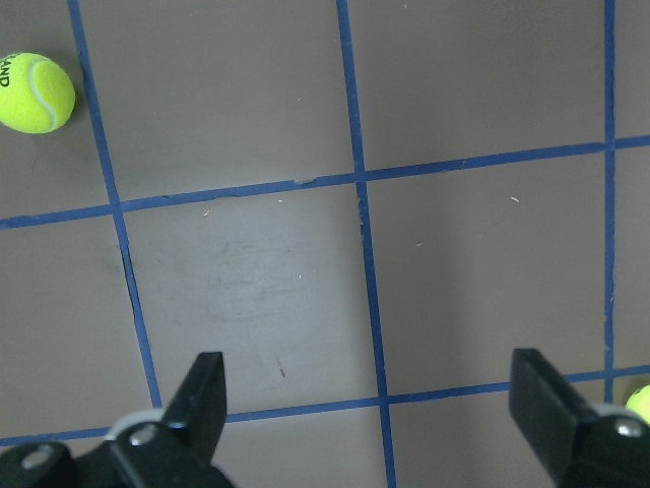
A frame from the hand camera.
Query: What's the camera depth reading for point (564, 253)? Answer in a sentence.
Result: Looking through the camera, point (564, 253) is about 0.479 meters away.
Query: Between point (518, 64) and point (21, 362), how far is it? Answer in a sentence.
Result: Measured in 3D, the distance from point (21, 362) to point (518, 64) is 0.584 meters.
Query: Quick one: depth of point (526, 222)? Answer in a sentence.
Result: The depth at point (526, 222) is 0.472 meters.
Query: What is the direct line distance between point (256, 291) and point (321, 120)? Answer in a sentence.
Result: Measured point to point, point (256, 291) and point (321, 120) are 0.182 meters apart.
